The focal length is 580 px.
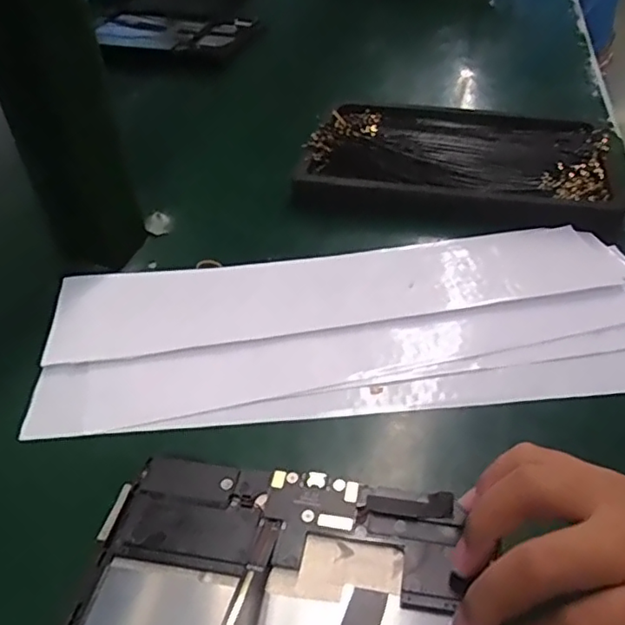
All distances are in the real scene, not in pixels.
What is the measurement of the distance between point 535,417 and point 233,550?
166 mm

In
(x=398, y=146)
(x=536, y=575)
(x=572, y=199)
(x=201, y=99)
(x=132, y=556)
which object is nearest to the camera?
(x=536, y=575)

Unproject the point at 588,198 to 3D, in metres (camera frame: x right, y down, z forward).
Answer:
(0.202, -0.084, 0.408)

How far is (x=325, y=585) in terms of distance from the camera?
0.719 ft

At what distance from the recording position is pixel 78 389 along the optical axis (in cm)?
32.0

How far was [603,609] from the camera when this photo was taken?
0.167 m

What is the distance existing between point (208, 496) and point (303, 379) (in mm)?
92

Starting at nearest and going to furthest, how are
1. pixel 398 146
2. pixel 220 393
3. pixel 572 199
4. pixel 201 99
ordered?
pixel 220 393 < pixel 572 199 < pixel 398 146 < pixel 201 99

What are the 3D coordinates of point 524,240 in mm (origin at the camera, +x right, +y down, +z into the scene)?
(155, -53, 412)

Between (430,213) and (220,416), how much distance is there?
0.219 m

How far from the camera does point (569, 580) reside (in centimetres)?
17.2

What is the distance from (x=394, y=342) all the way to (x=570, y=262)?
6.30 inches

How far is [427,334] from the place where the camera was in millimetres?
333

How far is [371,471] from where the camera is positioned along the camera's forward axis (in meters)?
0.290

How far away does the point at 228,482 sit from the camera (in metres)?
0.248

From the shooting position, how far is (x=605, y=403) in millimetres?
299

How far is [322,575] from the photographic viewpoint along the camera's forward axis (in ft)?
0.728

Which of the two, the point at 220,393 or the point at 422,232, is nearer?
the point at 220,393

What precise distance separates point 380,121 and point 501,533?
0.397 meters

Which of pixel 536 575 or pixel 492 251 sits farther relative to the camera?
pixel 492 251

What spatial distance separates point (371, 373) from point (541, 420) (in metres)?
0.093

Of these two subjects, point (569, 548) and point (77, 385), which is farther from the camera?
point (77, 385)

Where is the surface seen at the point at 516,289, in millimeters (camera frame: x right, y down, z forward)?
(149, -17, 415)
